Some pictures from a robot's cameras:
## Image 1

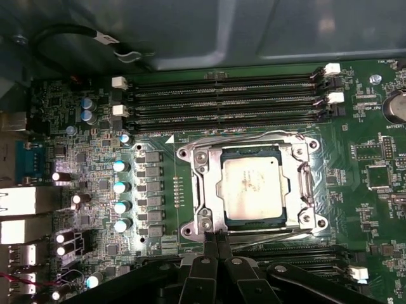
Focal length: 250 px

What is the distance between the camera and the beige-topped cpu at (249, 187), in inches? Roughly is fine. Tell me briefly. I'd estimate 7 in.
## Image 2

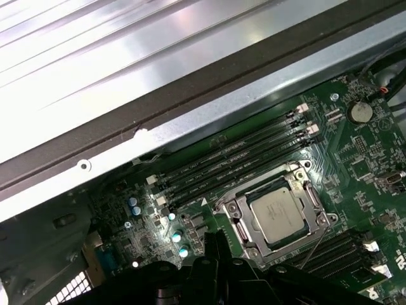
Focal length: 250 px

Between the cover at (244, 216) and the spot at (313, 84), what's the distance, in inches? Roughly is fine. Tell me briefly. Estimated: 5 in.
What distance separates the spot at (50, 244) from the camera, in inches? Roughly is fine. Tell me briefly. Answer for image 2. 5 in from the camera.
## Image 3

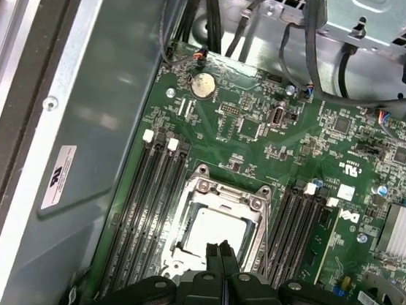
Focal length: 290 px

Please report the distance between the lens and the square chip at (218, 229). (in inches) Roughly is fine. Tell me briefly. Around 9 in.
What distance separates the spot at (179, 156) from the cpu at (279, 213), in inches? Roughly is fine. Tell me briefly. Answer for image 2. My estimate is 4 in.
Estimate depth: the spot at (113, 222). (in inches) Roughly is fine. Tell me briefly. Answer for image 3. I'd estimate 9 in.
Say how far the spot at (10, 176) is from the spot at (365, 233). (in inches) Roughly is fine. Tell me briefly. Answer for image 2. Roughly 10 in.
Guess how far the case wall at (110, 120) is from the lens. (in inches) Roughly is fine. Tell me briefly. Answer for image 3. About 7 in from the camera.
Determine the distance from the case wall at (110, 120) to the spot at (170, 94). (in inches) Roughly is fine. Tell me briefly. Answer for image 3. Straight line: 3 in.
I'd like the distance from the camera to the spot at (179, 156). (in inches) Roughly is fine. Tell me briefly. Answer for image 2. 9 in.
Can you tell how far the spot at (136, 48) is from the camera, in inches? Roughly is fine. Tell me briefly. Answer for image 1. It's 6 in away.
